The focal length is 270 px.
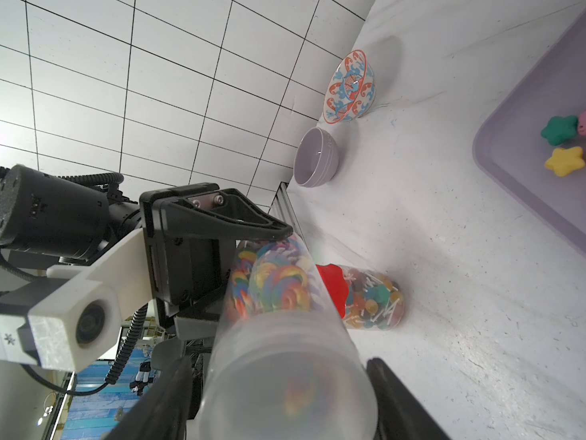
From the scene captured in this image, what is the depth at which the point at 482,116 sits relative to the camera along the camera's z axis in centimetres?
32.2

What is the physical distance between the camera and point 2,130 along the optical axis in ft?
1.766

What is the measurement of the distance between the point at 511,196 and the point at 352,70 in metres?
0.355

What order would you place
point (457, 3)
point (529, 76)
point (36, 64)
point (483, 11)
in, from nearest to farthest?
point (529, 76) < point (483, 11) < point (457, 3) < point (36, 64)

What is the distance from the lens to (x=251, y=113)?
0.665 m

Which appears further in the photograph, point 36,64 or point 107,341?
point 36,64

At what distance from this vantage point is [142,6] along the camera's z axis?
494mm

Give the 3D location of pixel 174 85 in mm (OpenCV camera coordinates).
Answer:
(-267, -280, 583)

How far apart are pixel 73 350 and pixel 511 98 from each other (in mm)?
403

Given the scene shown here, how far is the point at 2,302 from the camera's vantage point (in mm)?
117

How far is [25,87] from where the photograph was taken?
51.0 centimetres

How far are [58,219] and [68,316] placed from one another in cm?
11.1

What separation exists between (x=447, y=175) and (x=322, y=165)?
0.736ft

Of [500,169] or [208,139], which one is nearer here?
[500,169]

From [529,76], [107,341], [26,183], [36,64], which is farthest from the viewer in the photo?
[36,64]

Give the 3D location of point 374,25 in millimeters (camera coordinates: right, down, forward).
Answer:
(160, -360, 542)

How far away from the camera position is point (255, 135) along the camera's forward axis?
70.0 centimetres

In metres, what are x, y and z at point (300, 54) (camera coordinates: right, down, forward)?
(0.014, -0.357, 0.619)

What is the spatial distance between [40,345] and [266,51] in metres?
0.631

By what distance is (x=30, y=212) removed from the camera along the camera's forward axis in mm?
174

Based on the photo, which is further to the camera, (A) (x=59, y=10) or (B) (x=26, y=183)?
(A) (x=59, y=10)

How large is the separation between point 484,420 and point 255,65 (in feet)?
2.183

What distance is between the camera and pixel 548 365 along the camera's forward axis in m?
0.235
